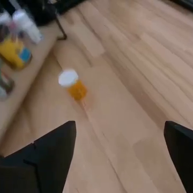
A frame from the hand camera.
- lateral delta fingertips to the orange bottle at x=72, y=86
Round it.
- left: 0.08 meters
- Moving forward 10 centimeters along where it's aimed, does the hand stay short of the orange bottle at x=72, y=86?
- yes
